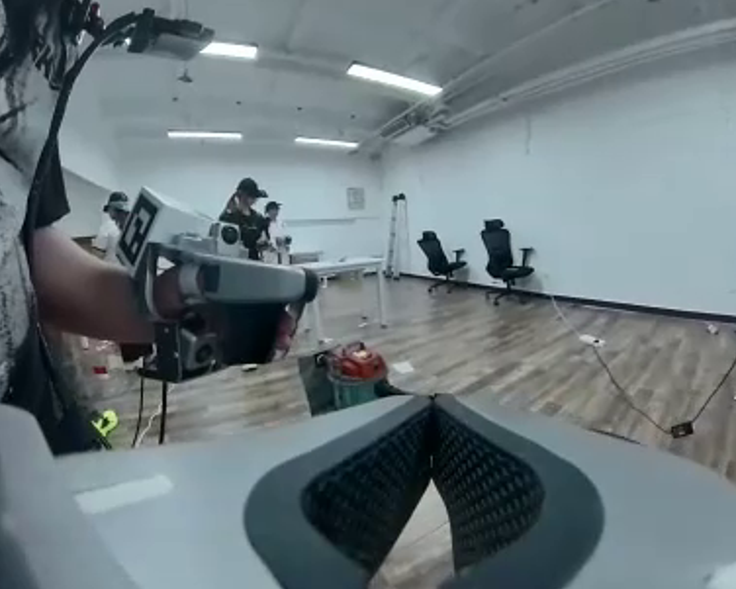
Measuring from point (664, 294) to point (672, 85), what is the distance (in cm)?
221.7

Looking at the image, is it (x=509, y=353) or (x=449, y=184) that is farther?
(x=449, y=184)

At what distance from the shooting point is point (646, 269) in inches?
88.80

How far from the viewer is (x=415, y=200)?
5523mm

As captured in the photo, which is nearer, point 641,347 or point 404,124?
point 641,347

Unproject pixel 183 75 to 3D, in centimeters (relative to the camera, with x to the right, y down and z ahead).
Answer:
(-211.1, -221.3, 257.0)

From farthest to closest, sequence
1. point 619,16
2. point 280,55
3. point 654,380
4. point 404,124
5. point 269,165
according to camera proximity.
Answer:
1. point 269,165
2. point 404,124
3. point 280,55
4. point 619,16
5. point 654,380

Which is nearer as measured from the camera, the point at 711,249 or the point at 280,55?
the point at 711,249

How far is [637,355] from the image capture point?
1.65m

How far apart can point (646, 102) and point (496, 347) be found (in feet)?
9.85

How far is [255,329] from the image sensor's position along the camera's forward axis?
25.5 centimetres

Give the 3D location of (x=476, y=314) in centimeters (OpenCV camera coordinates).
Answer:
(125.9, 25.0, 335.8)

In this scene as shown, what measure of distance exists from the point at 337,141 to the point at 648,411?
218.51 inches

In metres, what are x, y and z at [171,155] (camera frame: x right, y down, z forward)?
(-3.466, -2.218, 4.538)

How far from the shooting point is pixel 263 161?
5160 mm

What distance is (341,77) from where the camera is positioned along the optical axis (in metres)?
3.69

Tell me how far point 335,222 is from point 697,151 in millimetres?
5733

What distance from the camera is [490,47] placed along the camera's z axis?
9.778 ft

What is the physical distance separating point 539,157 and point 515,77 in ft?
3.79

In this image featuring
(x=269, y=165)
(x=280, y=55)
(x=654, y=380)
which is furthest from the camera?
(x=269, y=165)

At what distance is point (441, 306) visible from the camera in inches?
151.96

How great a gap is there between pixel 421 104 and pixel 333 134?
1.86 metres

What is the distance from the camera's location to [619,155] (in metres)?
2.25
